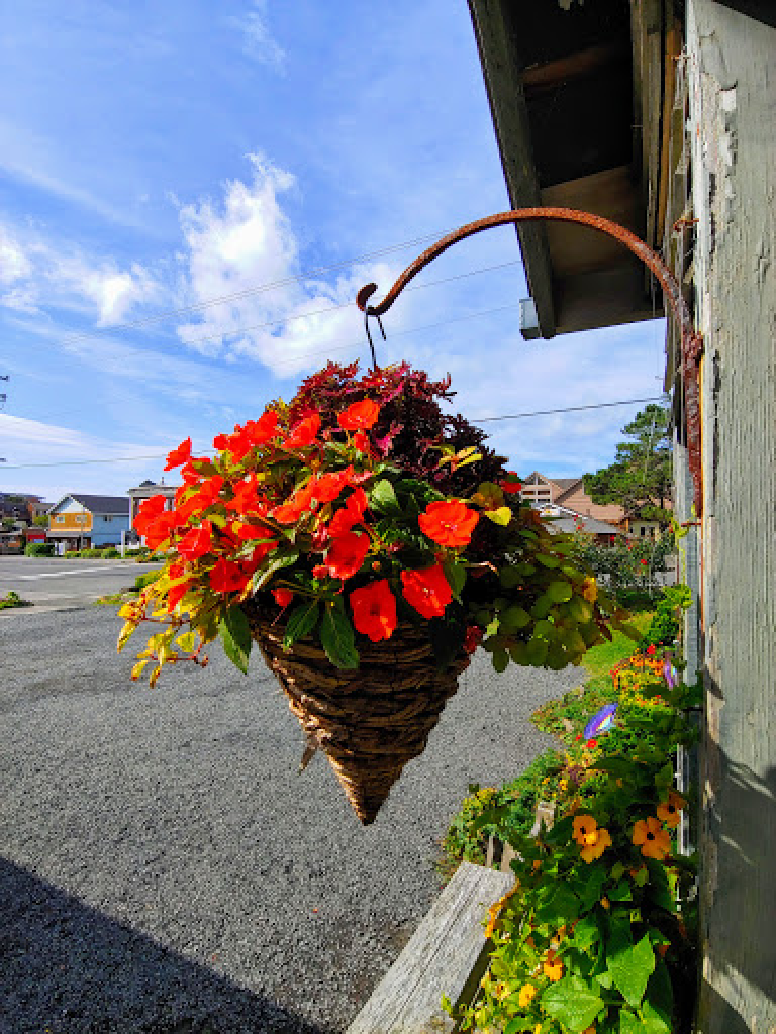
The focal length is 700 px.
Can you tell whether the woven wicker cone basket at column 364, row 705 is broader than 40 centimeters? No
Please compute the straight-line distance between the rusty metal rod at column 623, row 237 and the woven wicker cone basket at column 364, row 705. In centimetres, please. 79.6
